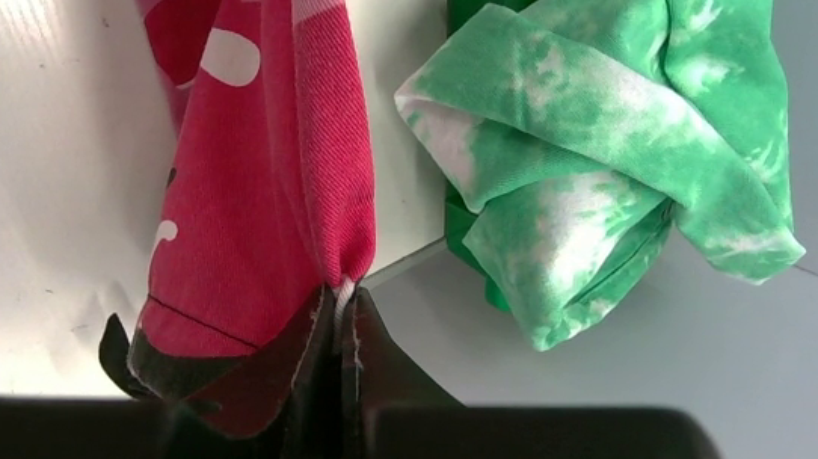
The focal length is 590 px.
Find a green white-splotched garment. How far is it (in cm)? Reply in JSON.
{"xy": [599, 117], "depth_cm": 21.7}
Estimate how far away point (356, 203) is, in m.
0.138
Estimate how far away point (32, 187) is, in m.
0.224
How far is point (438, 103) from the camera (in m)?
0.261
